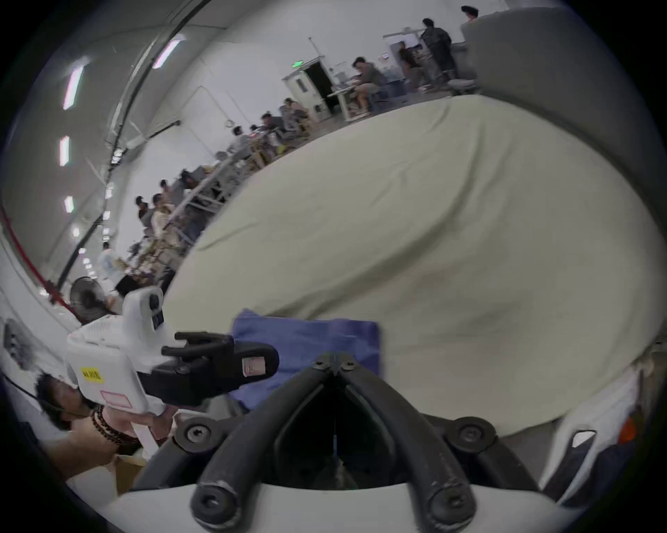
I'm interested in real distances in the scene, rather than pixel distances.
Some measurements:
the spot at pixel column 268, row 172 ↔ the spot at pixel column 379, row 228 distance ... 44.7 in
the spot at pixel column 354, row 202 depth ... 17.7 in
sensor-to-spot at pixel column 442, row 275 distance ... 9.6 in
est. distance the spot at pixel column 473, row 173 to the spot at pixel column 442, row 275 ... 10.7 in
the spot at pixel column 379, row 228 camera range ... 14.0 in
